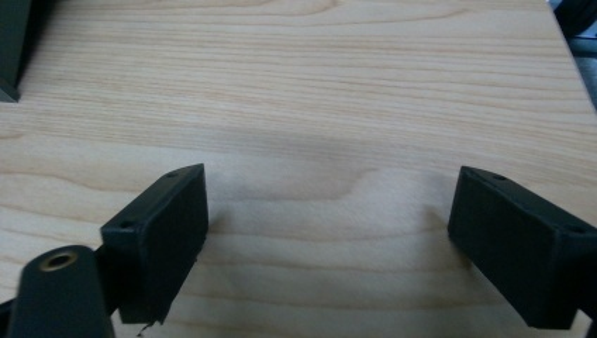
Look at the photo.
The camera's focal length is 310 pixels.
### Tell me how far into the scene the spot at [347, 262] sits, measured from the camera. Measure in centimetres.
About 9.7 centimetres.

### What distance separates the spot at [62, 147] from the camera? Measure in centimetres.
About 11.7 centimetres.

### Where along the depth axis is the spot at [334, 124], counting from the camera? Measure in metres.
About 0.121 metres.

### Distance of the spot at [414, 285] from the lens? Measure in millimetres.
About 94 millimetres.

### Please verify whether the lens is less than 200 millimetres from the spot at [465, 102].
Yes.

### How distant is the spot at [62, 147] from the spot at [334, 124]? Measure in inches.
About 4.2 inches.

